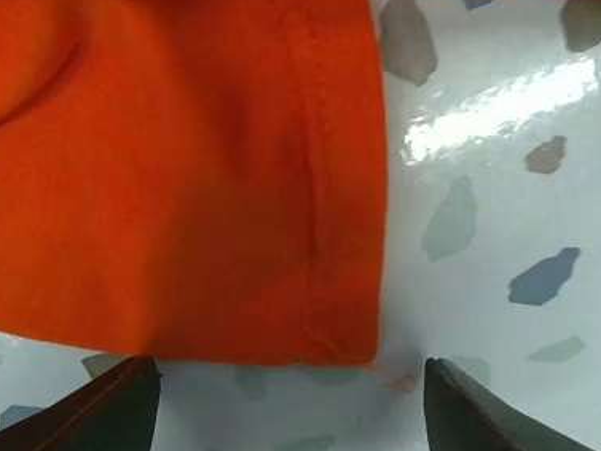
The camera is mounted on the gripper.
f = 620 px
The axial distance from the jaws to the orange cloth seen at (94, 118) is 27 mm.
To line the gripper up with the orange cloth seen at (94, 118), it needs to move 38 mm to the left.
